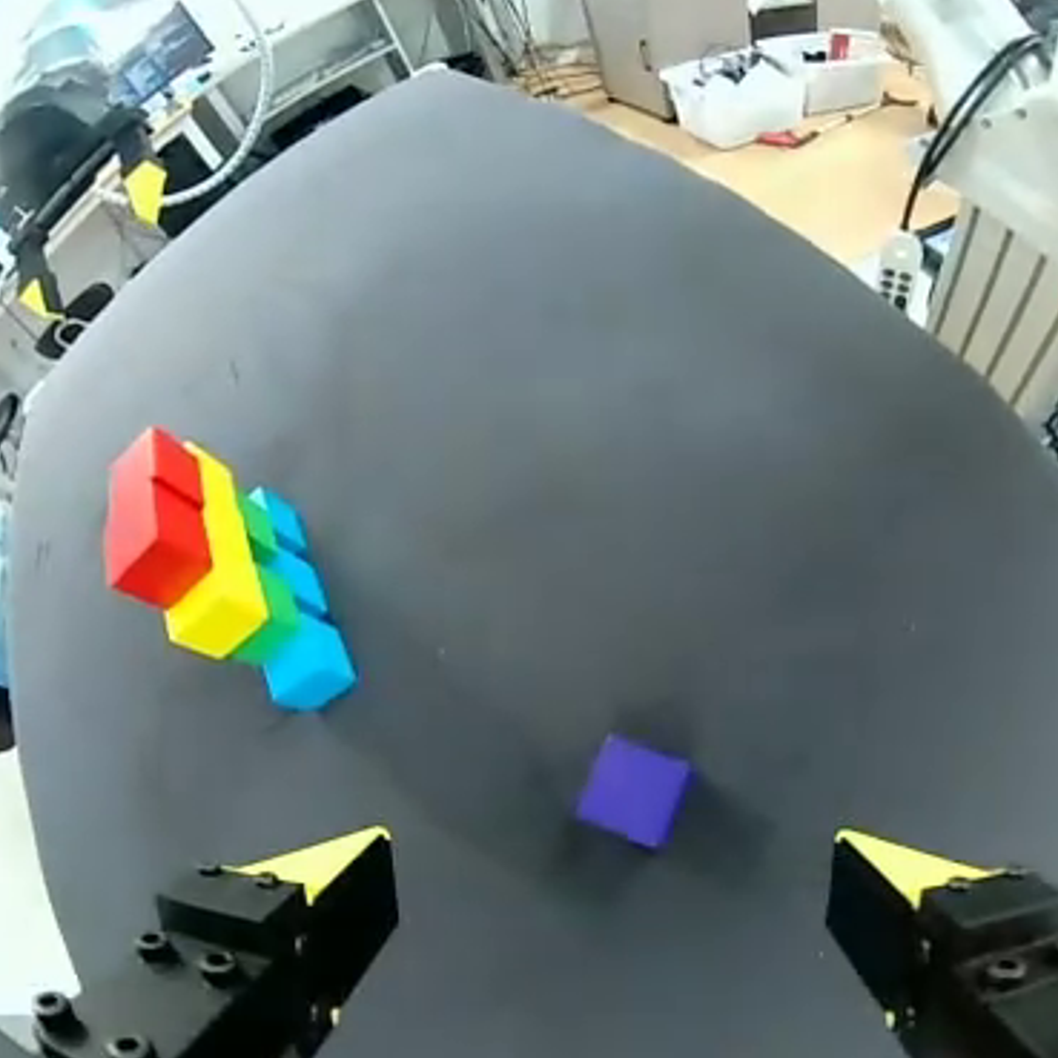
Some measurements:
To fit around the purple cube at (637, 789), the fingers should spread 3.1 cm.
